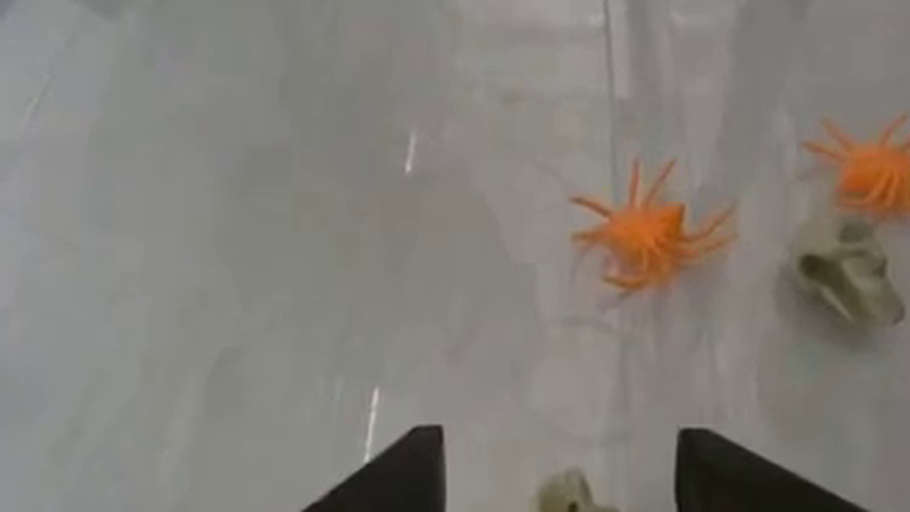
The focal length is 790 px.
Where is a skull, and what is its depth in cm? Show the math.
Position in the image: (838, 253)
Edge pixels: (817, 215), (867, 325)
Size in the image = √((867 − 817)² + (325 − 215)²) = 121 px
Actual size ≈ 2.4 cm
Distance = focal length × actual size ÷ size in the image = 790 × 2.4 ÷ 121 = 15.7 cm
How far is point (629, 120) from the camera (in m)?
0.18
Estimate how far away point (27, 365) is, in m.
0.15
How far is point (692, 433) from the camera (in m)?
0.10
